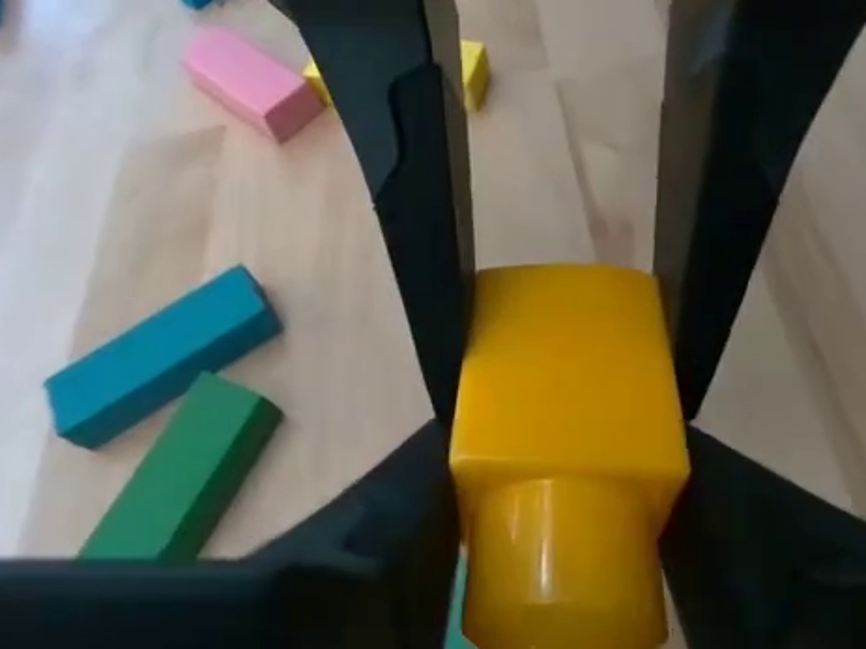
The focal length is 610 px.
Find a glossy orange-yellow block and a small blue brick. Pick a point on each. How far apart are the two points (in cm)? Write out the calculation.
Glossy orange-yellow block: at (569, 449), depth ~ 7.7 cm
Small blue brick: at (219, 320), depth ~ 19.1 cm
Gap across the image ~ 9.9 cm
Depth gap = 19.1 - 7.7 = 11.4 cm
Distance = sqrt(gap across the image**2 + depth gap**2) = sqrt(9.9**2 + 11.4**2) = 15.1 cm
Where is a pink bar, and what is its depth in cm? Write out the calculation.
Location: (236, 73)
Edges: (232, 112), (268, 57)
Apparent size = sqrt((268 - 232)**2 + (112 - 57)**2) = 66 px
Physical size ~ 2.7 cm
Distance from the camera = focal length * physical size / apparent size = 610 * 2.7 / 66 = 25.0 cm
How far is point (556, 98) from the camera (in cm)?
23.1
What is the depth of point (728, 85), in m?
0.073
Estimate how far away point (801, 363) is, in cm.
16.6
